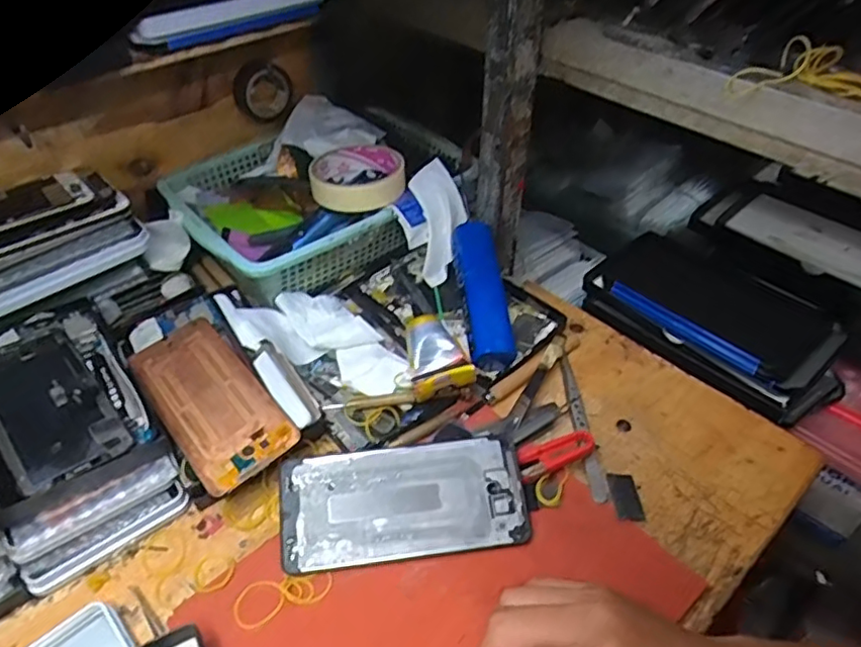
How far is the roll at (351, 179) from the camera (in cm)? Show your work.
Edges: (309, 179), (405, 179)
True span ≈ 9.1 cm
Apparent span = 405 - 309 = 96 px
Focal length ≈ 610 px
Depth = focal length × true span / apparent span = 610 × 9.1 / 96 = 57.8 cm
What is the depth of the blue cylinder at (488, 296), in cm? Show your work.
Edges: (469, 219), (497, 371)
True span ≈ 13.1 cm
Apparent span = √((497 - 469)² + (371 - 219)²) = 155 px
Depth = focal length × true span / apparent span = 610 × 13.1 / 155 = 51.6 cm
